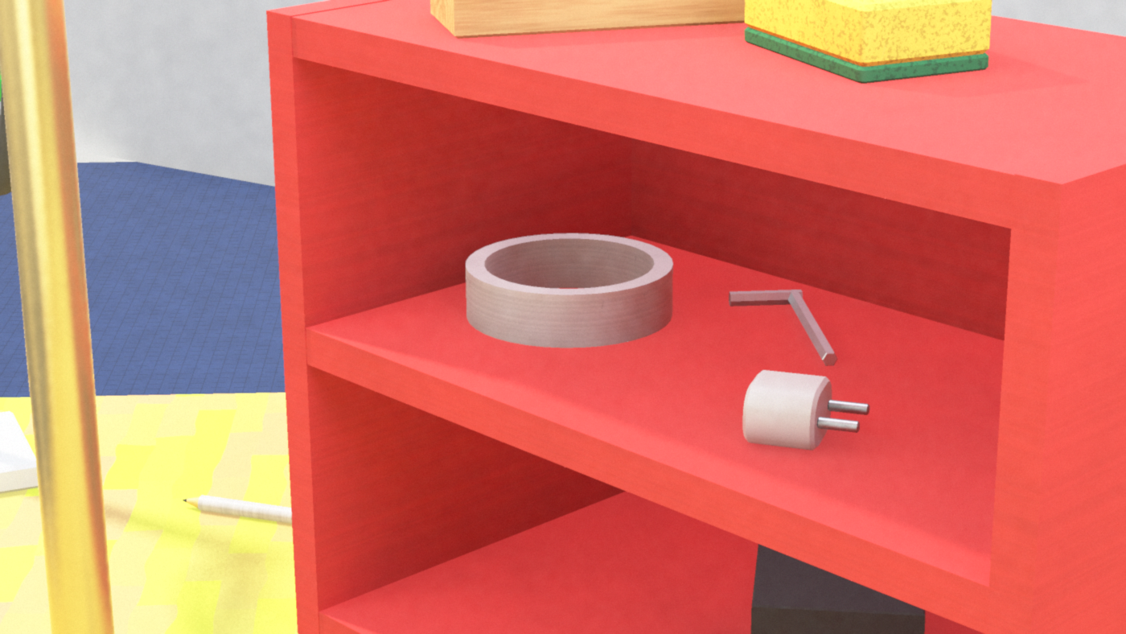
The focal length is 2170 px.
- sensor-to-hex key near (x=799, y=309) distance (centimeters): 96.4
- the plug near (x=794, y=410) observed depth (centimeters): 81.0
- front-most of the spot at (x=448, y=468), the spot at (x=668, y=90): spot at (x=668, y=90)
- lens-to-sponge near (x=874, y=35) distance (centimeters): 78.1
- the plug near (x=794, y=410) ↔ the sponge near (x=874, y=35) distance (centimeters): 14.2
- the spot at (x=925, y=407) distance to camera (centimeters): 86.3
